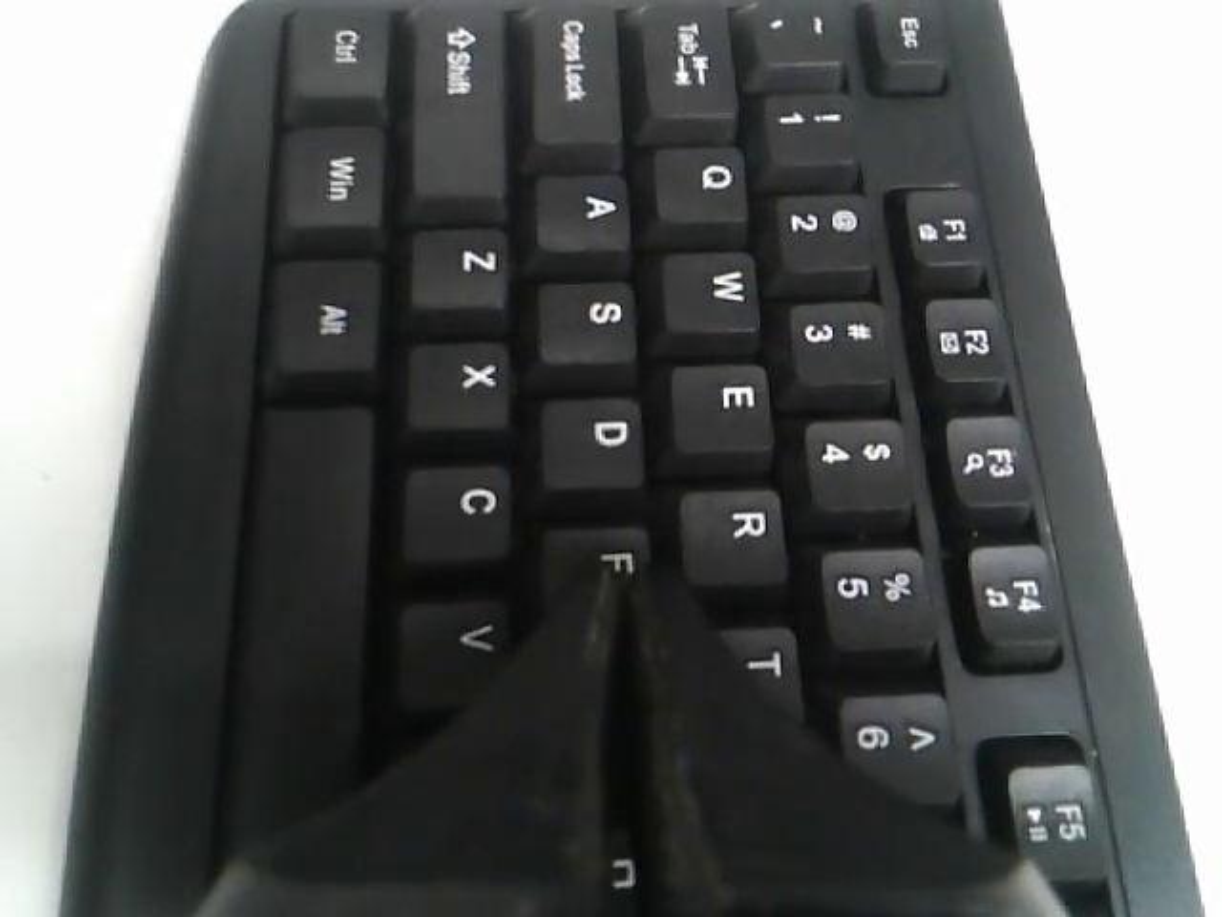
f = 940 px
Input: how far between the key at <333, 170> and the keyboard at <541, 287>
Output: About 1.5 in
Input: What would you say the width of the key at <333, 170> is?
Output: About 0.6 in
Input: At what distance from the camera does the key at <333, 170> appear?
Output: About 5.9 in
